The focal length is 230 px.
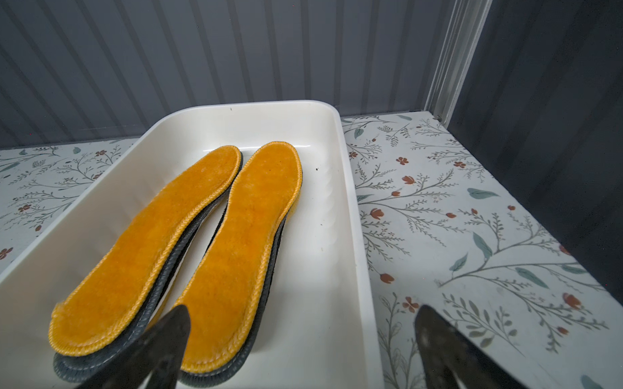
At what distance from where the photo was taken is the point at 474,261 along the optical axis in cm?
22.2

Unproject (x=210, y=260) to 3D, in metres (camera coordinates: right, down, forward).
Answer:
(-0.083, 0.050, 0.184)

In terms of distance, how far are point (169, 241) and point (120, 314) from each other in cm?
5.8

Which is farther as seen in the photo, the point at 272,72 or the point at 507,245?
the point at 272,72

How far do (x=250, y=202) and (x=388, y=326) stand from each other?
0.16 metres

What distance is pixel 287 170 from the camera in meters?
0.27

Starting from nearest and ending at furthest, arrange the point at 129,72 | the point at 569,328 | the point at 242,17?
1. the point at 569,328
2. the point at 242,17
3. the point at 129,72

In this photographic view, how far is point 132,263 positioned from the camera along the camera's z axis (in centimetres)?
18.7

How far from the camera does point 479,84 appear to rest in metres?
0.34

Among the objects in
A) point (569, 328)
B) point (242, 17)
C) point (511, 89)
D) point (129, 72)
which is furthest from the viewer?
point (129, 72)

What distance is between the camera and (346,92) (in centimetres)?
43.4

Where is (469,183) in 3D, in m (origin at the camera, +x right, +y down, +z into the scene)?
(0.200, -0.014, 0.293)

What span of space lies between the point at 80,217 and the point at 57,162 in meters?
0.29

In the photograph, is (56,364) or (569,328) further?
(569,328)

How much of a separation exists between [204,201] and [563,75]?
385mm

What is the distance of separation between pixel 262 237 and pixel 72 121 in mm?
524

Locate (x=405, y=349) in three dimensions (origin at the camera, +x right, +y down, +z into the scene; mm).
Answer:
(72, 110, 177)

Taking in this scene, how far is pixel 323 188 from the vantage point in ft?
0.96

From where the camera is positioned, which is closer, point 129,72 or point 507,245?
point 507,245

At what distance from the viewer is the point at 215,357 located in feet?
0.46

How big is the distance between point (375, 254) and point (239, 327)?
0.14 meters

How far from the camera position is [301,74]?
40.8cm

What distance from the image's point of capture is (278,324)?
188 millimetres
